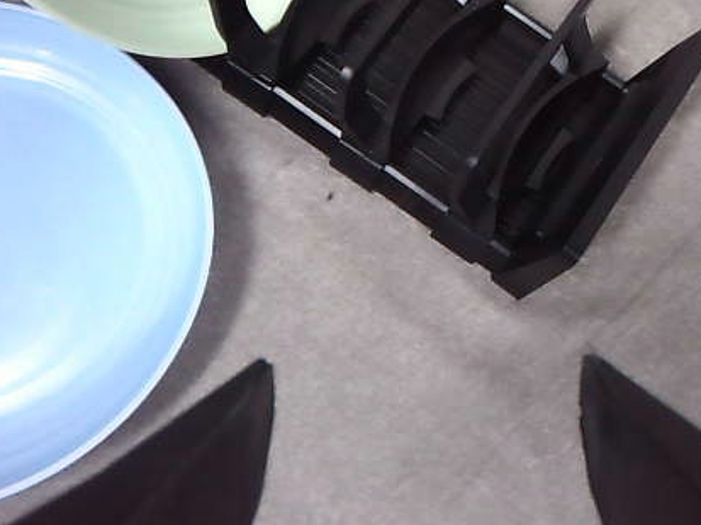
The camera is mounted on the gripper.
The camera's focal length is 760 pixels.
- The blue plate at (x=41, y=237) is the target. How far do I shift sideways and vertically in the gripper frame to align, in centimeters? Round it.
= 16 to the left; 6 down
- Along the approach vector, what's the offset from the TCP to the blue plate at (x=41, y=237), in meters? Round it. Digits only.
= 0.18
